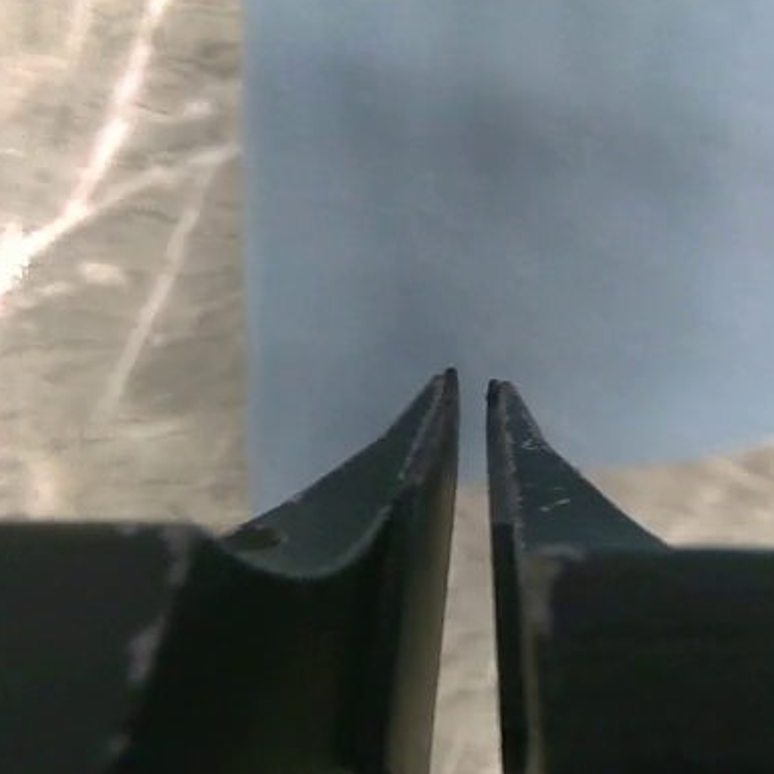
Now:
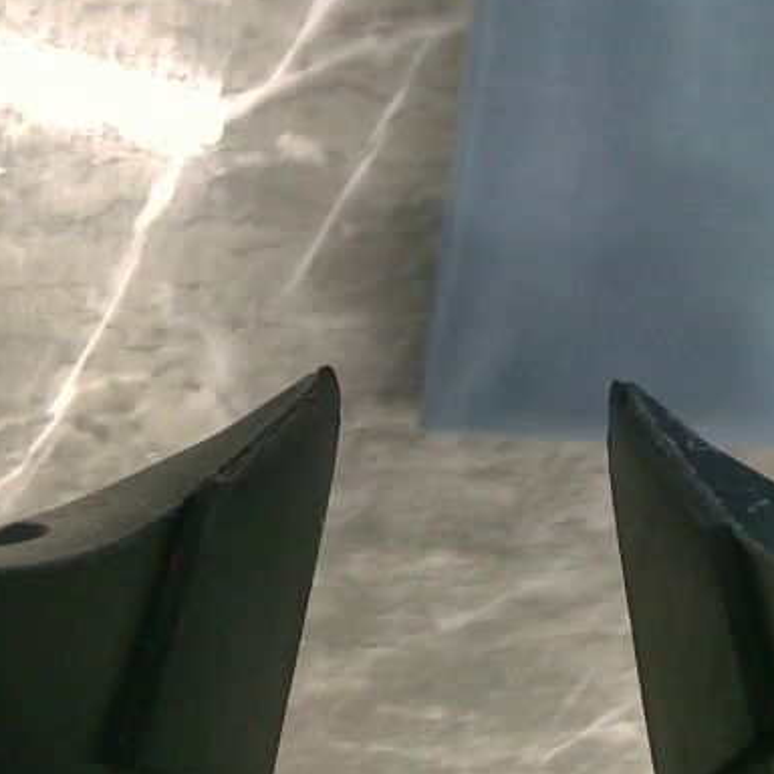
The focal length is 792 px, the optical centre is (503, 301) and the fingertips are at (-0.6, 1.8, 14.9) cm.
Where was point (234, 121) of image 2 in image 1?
[36, 257]
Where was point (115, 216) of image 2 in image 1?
out of view
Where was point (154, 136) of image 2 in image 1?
out of view
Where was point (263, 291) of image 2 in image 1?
[82, 410]
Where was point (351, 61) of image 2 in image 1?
[141, 190]
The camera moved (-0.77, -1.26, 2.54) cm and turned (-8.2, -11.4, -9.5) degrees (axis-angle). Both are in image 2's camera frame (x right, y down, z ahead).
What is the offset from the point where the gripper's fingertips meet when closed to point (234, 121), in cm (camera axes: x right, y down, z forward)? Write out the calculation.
In image 1: (36, 257)
Lens distortion: small
With the camera's turn undone = (36, 257) rotated by (8.2, 11.4, 9.5) degrees = (241, 91)
Disparity in y = 91 - 121 = -30 px
Pixels from centre = 91 - 301 = -210 px
Depth = (focal length * move down - pixels from centre * move ahead) / disparity = (792 * (-1.26) - (-210) * 2.54) / (-30) = (-997.92 - (-533.4)) / (-30) = -464.52 / (-30) = 15.5 cm
Right of the camera = (x - centre x) * depth / focal length = (234 - 503) * 15.5 / 792 = -5.3 cm
Down from the camera = (y - centre y) * depth / focal length = (121 - 301) * 15.5 / 792 = -3.5 cm
Offset = (right, down, depth) - fingertips = (-5.3, -3.5, 15.5) - (-0.6, 1.8, 14.9) = (-4.7, -5.3, 0.6) cm
Would closing now pinch that exact spot? no
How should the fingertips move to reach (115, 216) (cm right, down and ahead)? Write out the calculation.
In image 1: out of view, so can't triangulate
Depth by eye ≈ 15.0 cm
Right of the camera = (x - centre x) * depth / focal length = (115 - 503) * 15.0 / 792 = -7.3 cm
Down from the camera = (y - centre y) * depth / focal length = (216 - 301) * 15.0 / 792 = -1.6 cm
Offset = (right, down, depth) - fingertips = (-7.3, -1.6, 15.0) - (-0.6, 1.8, 14.9) = (-6.7, -3.4, 0.1) cm
Would closing now pinch that exact spot? no
